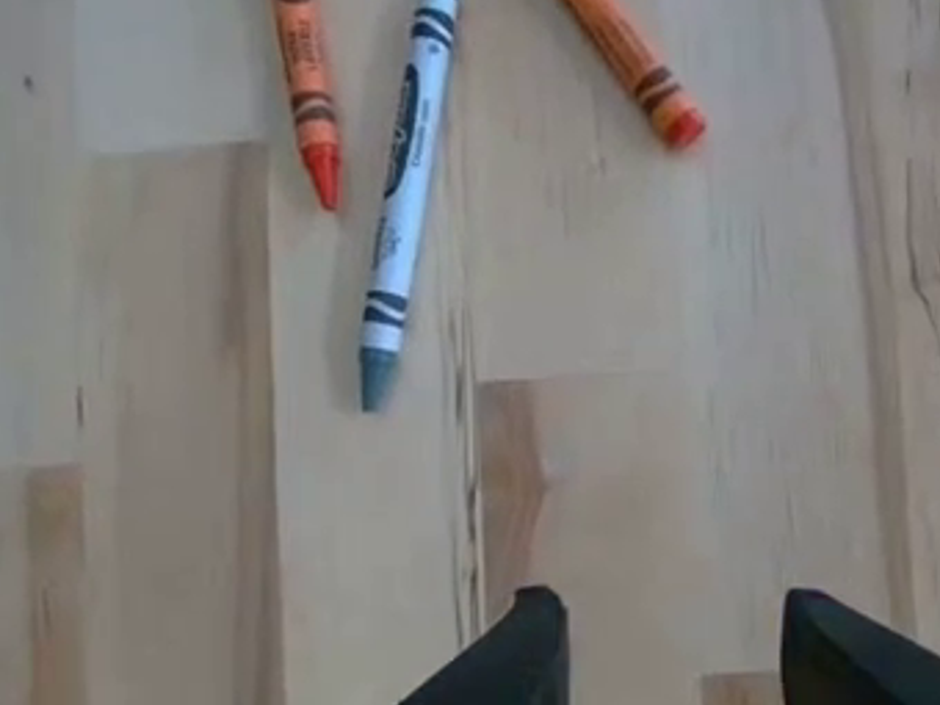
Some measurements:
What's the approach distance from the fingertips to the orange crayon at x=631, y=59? 4.3 in.
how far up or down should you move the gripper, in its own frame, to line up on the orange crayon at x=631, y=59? Up: 2.8 in.
